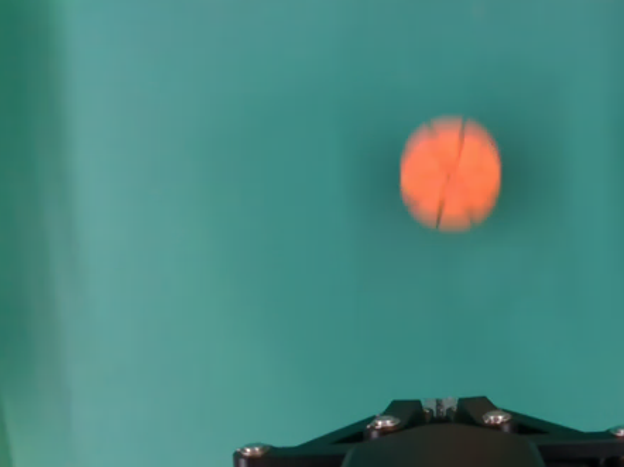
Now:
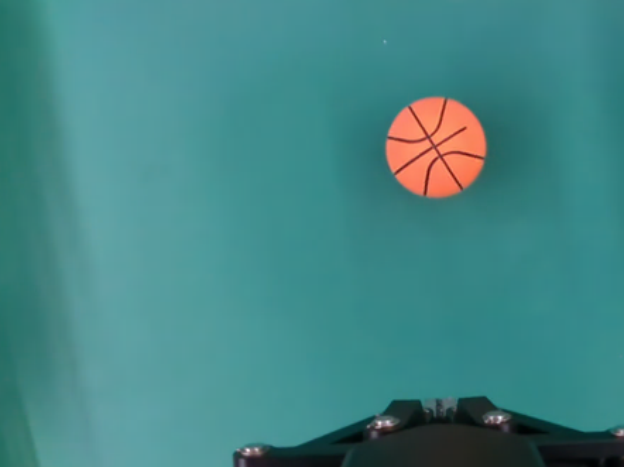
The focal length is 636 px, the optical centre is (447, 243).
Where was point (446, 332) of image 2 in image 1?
[443, 356]
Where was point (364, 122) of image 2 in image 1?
[378, 139]
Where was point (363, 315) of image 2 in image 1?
[360, 332]
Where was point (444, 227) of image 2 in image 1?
[449, 251]
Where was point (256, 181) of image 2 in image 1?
[264, 189]
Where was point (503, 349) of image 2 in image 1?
[498, 377]
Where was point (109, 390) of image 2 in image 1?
[93, 390]
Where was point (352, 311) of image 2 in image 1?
[349, 327]
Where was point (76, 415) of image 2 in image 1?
[56, 414]
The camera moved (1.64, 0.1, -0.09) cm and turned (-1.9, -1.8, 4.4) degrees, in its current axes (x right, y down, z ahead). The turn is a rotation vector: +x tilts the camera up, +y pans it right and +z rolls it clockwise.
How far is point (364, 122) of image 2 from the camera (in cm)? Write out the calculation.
Match in image 1: (378, 139)
Lens distortion: small
With the camera's turn undone = (378, 139) rotated by (1.9, 1.8, -4.4) degrees = (389, 122)
Parallax in x = 389 − 364 = 25 px
Pixels from centre = 389 − 447 = -58 px
Depth = (focal length × move right − pixels from centre × move ahead) / parallax = (636 × 1.64 − (-58) × (-0.09)) / 25 = (1043.04 − 5.22) / 25 = 1037.82 / 25 = 41.5 cm
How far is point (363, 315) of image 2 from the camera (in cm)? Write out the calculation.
Match in image 1: (360, 332)
Lens distortion: small
With the camera's turn undone = (360, 332) rotated by (1.9, 1.8, -4.4) degrees = (387, 316)
Parallax in x = 387 − 363 = 24 px
Pixels from centre = 387 − 447 = -60 px
Depth = (focal length × move right − pixels from centre × move ahead) / parallax = (636 × 1.64 − (-60) × (-0.09)) / 24 = (1043.04 − 5.4) / 24 = 1037.64 / 24 = 43.2 cm
